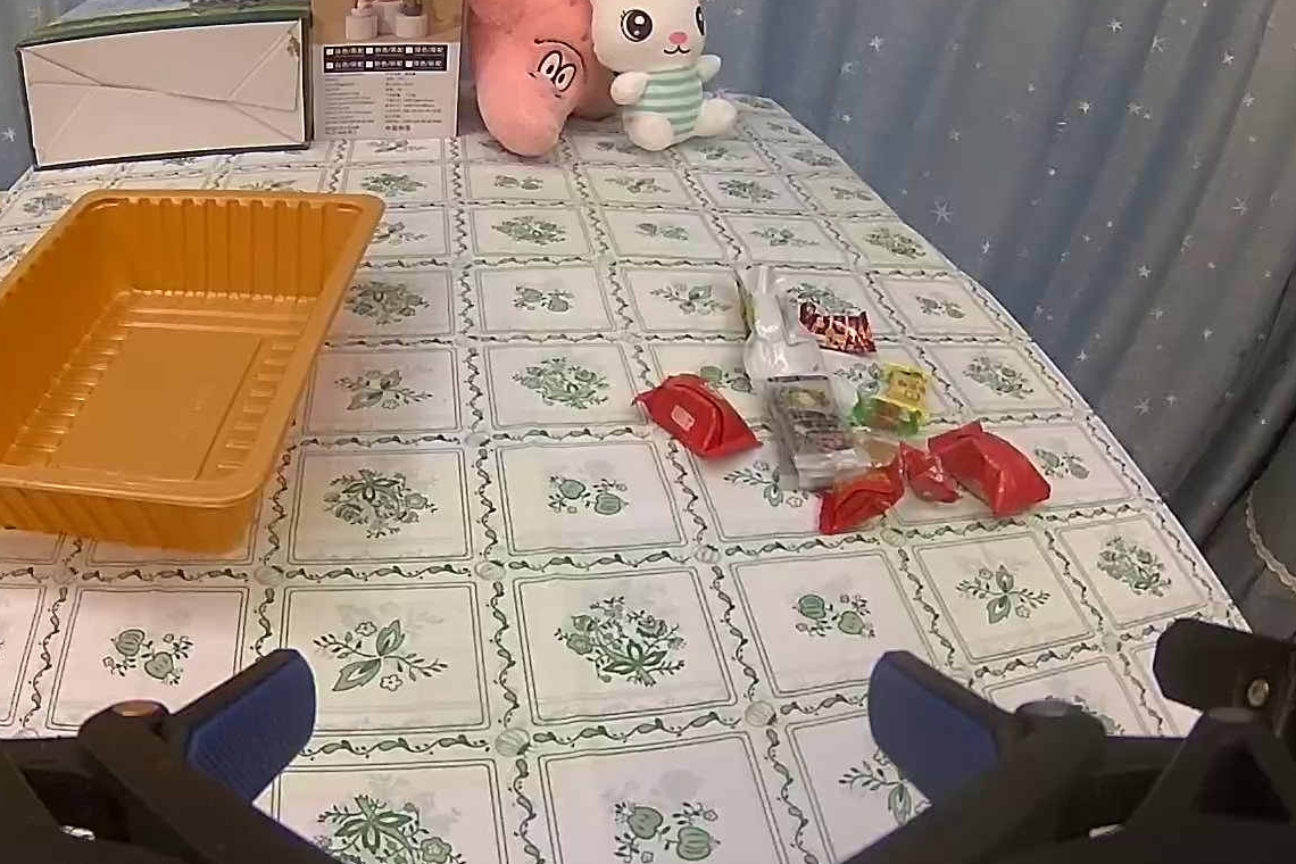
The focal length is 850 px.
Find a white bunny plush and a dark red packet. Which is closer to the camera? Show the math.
White bunny plush: at (650, 24), depth ~ 67.5 cm
Dark red packet: at (682, 404), depth ~ 44.8 cm
Depths: 44.8 < 67.5
Closer to the camera: dark red packet
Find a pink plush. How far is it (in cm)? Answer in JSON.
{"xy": [537, 65], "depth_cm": 70.1}
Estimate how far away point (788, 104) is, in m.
0.98
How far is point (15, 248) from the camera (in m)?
0.53
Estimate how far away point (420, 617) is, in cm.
35.1
